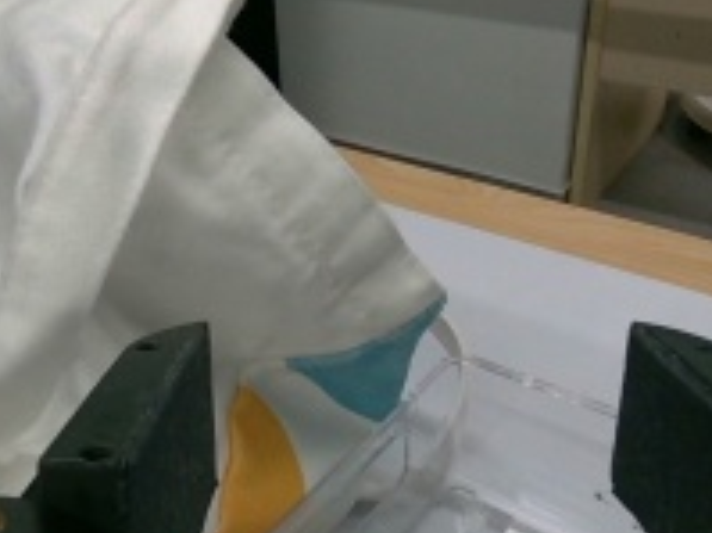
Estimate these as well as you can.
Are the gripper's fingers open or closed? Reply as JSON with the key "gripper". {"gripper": "open"}
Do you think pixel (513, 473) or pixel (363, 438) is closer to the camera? pixel (363, 438)
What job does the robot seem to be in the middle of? Probably handling a cloth by a clear container
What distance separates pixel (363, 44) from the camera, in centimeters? 172.8
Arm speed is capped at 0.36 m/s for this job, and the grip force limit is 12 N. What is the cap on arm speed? 0.36 m/s
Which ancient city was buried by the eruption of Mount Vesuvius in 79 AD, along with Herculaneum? Pompeii
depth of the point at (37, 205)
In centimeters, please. 20.0
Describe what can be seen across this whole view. A white cloth with teal and yellow-orange patches hangs on the left, next to a clear plastic container on a white surface with a wooden edge. Two dark gripper fingers show at the lower left and right. Behind the table there is a grey panel and some light wood furniture.
